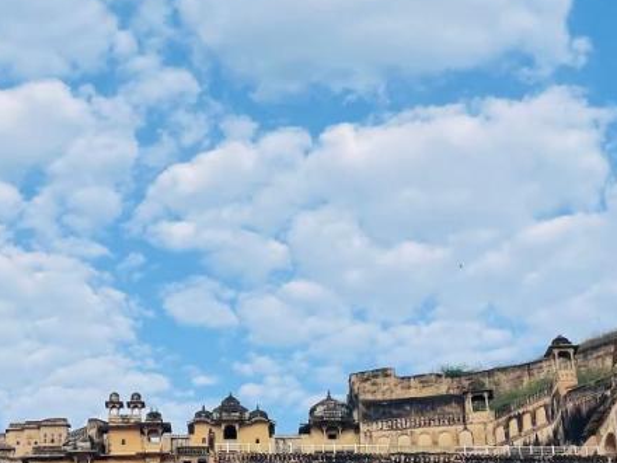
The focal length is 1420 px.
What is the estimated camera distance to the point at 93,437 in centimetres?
6306

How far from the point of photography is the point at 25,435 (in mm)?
68367

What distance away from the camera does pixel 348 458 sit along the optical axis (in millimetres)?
52557

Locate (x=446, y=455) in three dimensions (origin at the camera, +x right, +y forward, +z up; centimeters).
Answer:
(502, 5301, -824)

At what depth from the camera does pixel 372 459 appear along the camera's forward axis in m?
52.4

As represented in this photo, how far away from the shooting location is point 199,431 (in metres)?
64.2

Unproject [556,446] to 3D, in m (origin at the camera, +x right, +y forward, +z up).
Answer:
(9.32, 55.33, -8.21)

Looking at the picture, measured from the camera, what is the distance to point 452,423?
233 feet

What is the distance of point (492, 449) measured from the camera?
54192 mm

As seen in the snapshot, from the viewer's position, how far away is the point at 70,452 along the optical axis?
58581 millimetres

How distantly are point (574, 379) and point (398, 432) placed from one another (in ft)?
29.2

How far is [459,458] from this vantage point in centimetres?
5307

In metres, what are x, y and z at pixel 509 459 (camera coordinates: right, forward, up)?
(7.35, 53.46, -8.43)

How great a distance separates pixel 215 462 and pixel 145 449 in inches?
333
